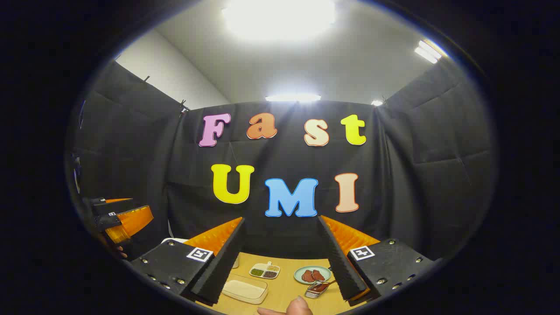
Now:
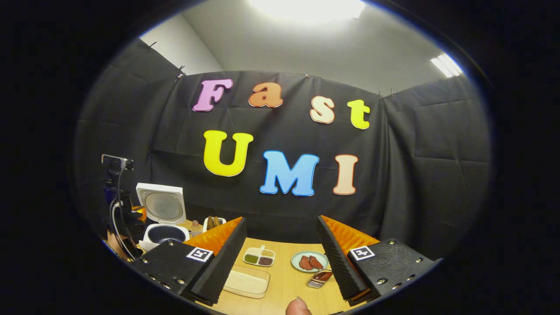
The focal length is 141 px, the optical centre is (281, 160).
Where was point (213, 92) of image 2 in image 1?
[214, 127]
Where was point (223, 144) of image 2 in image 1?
[229, 176]
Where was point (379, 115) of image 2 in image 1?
[376, 126]
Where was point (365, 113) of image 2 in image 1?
[359, 128]
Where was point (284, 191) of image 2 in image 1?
[288, 214]
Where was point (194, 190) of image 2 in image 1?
[207, 217]
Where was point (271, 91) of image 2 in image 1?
[265, 122]
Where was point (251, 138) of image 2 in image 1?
[252, 169]
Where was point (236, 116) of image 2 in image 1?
[237, 149]
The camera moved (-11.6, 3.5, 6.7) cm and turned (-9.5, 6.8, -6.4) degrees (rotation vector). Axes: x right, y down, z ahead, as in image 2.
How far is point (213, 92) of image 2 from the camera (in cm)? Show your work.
Match in image 1: (214, 127)
Lens distortion: too large to triangulate
Estimated depth ≈ 80.1 cm
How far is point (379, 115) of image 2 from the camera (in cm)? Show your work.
Match in image 1: (376, 126)
Lens distortion: too large to triangulate
Estimated depth ≈ 89.4 cm
